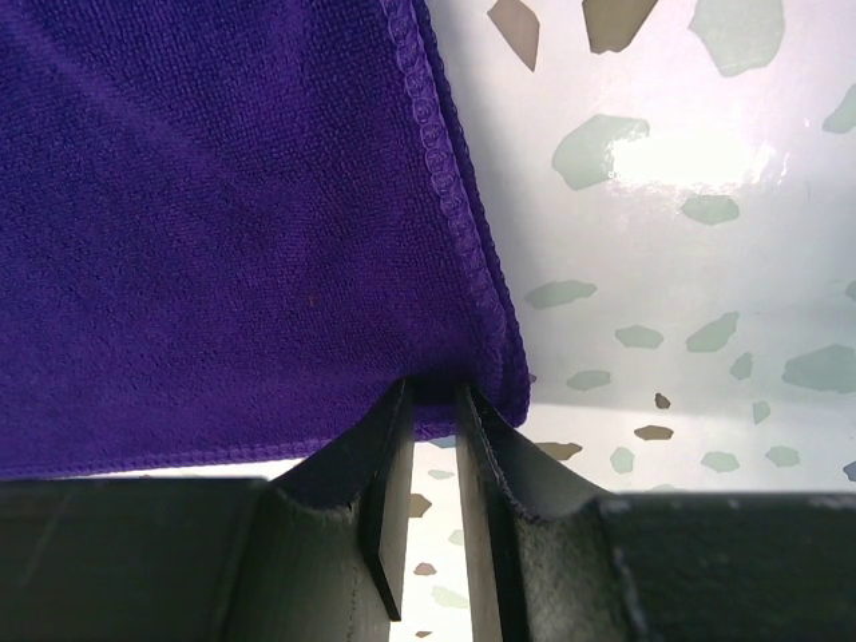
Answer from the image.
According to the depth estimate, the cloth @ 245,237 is 0.139 meters from the camera.
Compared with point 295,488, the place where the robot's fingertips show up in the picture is higher.
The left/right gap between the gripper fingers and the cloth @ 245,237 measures 0.050 meters to the left.
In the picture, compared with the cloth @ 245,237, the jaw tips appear lower.
